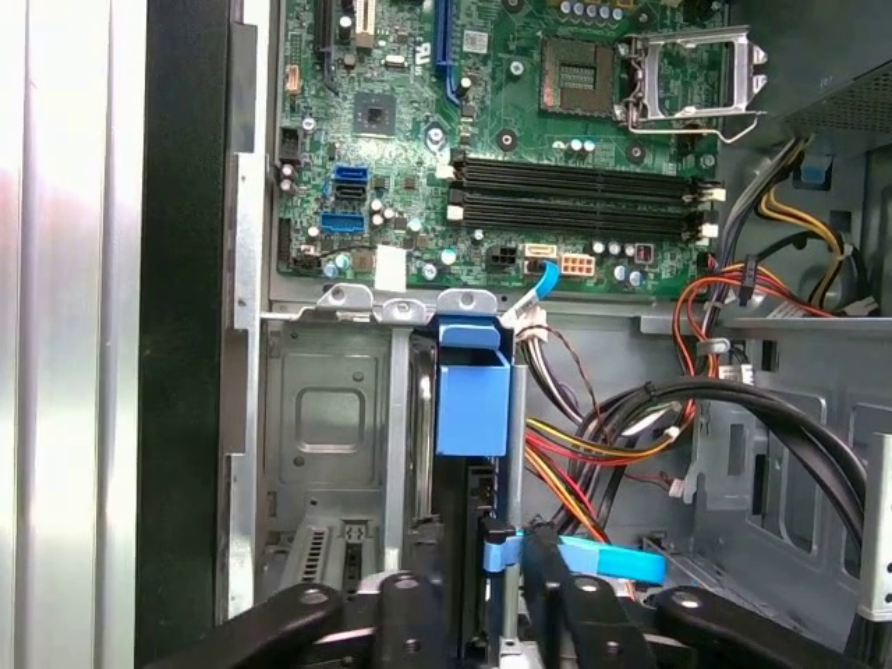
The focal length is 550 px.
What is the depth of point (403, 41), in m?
0.29
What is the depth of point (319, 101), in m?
0.29
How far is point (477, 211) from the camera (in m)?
0.29
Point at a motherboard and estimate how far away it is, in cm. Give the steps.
Location: (453, 138)
Opposite edges: (277, 136), (716, 150)
Apparent size = sqrt((716 - 277)**2 + (150 - 136)**2) = 439 px
Real size ~ 24.4 cm
Depth = focal length * real size / apparent size = 550 * 24.4 / 439 = 30.6 cm
